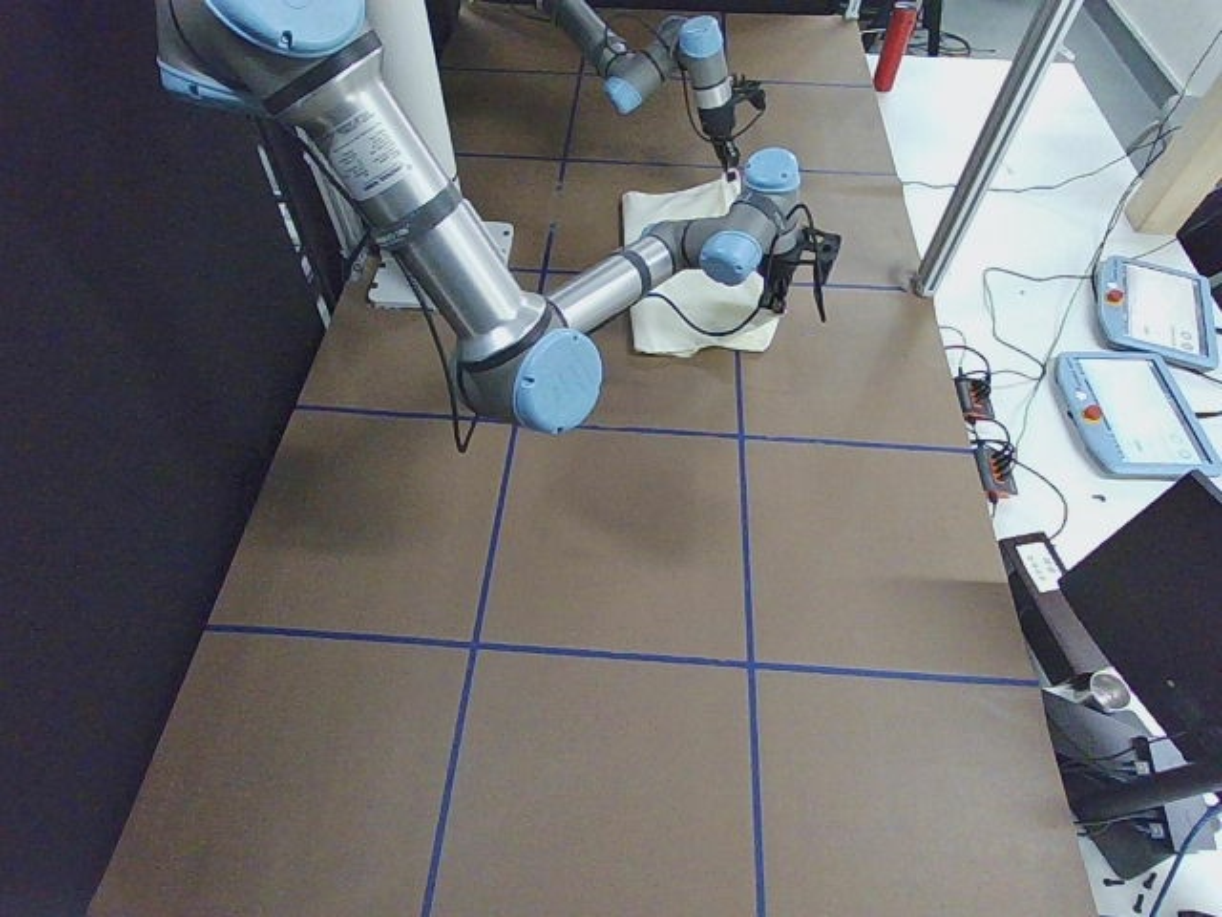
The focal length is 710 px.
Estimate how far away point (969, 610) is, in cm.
105.2
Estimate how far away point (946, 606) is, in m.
1.053
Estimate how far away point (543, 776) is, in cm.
92.1
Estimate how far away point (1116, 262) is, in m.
1.615
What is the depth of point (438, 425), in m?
1.239
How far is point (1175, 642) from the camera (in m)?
0.847
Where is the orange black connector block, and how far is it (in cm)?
(974, 394), 137.5 cm
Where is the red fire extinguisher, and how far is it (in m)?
(898, 31), 1.964 m
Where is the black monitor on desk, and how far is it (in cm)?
(1148, 595), 86.8 cm
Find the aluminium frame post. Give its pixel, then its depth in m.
(1032, 60), 1.048 m
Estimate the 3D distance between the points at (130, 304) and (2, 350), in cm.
19.8
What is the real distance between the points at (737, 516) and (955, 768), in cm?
45.1
